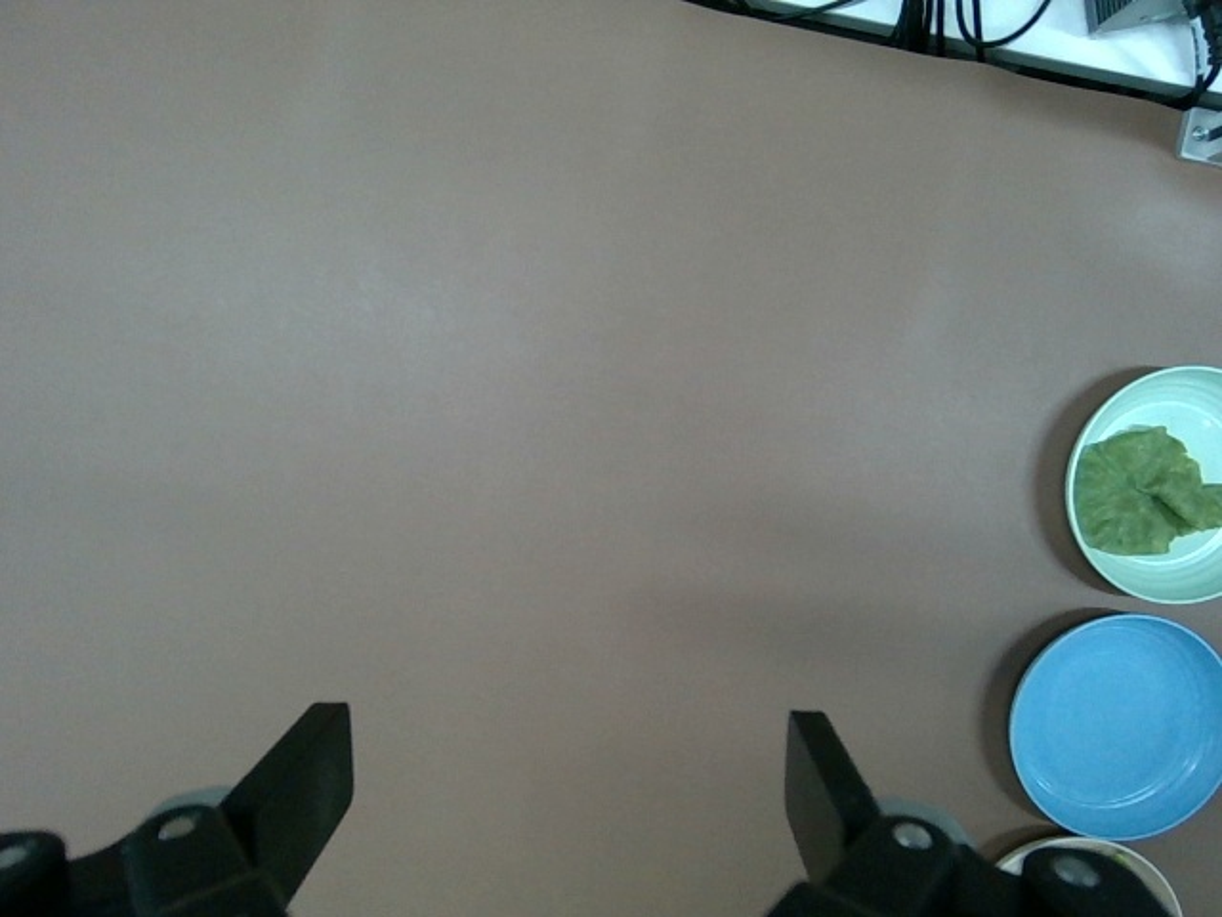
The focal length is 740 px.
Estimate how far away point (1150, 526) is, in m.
0.617
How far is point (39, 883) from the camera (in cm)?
9.5
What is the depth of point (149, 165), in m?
0.580
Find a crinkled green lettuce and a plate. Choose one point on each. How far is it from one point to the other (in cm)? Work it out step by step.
Crinkled green lettuce: at (1138, 491), depth ≈ 61.6 cm
Plate: at (1117, 705), depth ≈ 63.6 cm
Difference across the image ≈ 18.6 cm
Depth difference = 63.6 − 61.6 = 2.0 cm
Distance = √(difference across the image² + depth difference²) = √(18.6² + 2.0²) = 18.7 cm
